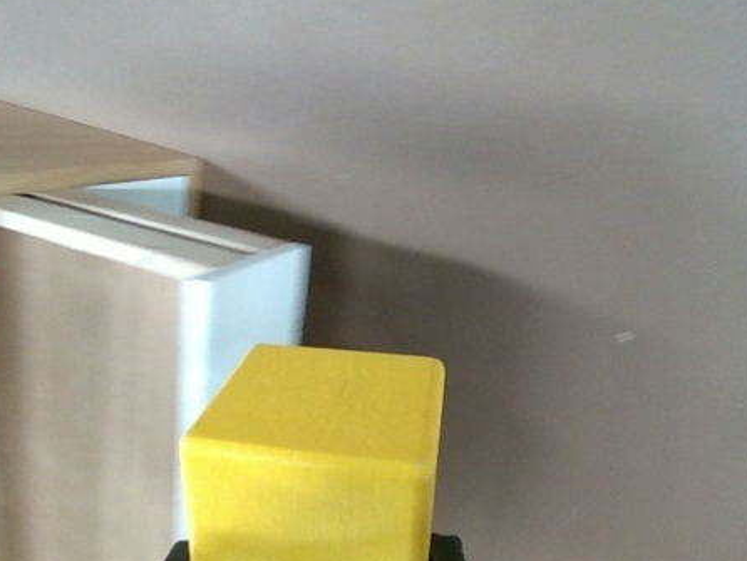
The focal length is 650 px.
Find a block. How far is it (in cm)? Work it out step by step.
Position in the image: (309, 461)
Opposite edges: (184, 487), (431, 510)
Size in pixels = sqrt((431 - 184)^2 + (510 - 487)^2) = 248 px
Physical size: about 5.0 cm
Distance from the camera = focal length * physical size / size in pixels = 650 * 5.0 / 248 = 13.1 cm
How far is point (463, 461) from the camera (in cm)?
43.6
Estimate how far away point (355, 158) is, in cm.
41.4
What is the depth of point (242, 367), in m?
0.16
